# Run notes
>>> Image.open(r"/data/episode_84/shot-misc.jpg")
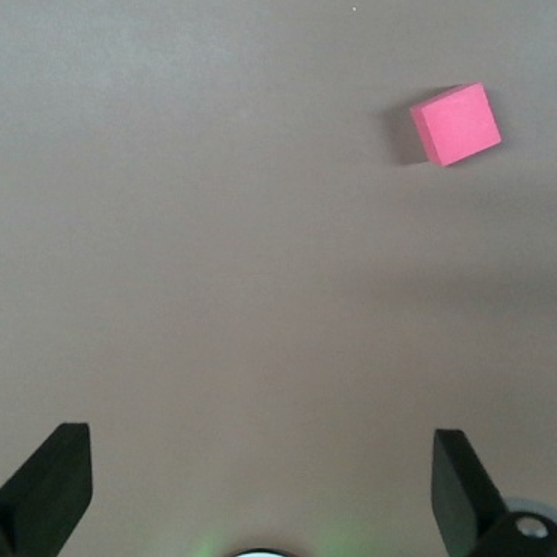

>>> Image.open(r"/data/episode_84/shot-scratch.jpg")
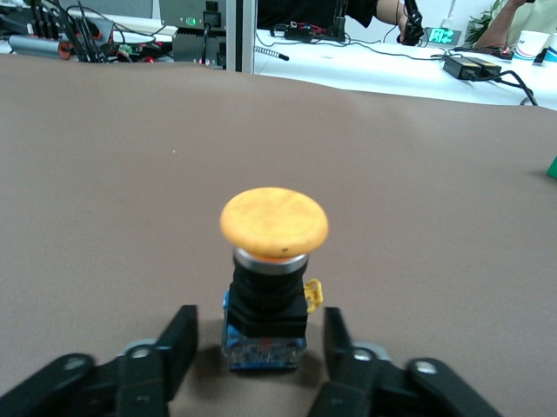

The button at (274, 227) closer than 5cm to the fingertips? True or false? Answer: False
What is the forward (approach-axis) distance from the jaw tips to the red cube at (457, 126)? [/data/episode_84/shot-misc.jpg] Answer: Approximately 38.7cm.
